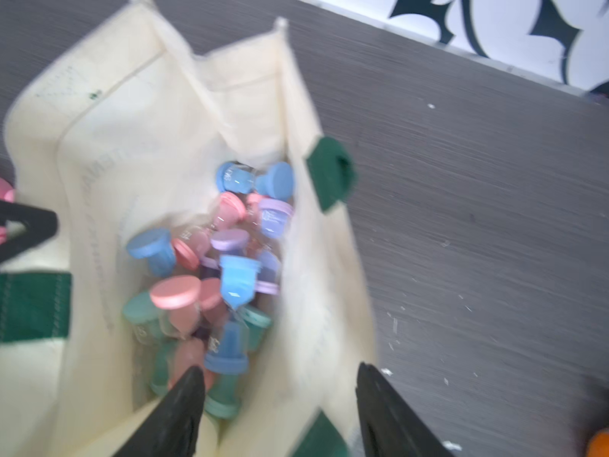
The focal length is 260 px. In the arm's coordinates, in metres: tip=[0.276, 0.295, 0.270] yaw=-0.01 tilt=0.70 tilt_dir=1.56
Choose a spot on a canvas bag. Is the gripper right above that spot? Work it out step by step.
Canvas bag: at (127, 122)
Where the gripper would land: (289, 317)
Offset right in the image ≈ -0.127 m
Offset up in the image ≈ 0.146 m
Image right, in the arm's axes = (cos(yaw), sin(yaw)) = (cos(-0.01), sin(-0.01)) = (1.000, -0.010)
Image up, in the arm's axes = (-sin(yaw), cos(yaw)) = (0.010, 1.000)
Move = offset right * image right + offset up * image up = -0.127 * (1.000, -0.010) + 0.146 * (0.010, 1.000) = (-0.126, 0.147) m
Goal = tip + move = (0.276, 0.295) + (-0.126, 0.147) = (0.150, 0.442) m
Length of the move = sqrt((-0.126)^2 + 0.147^2) = 0.194 m
Lined up (within 0.02 m)? 0.194 >= 0.02, so no
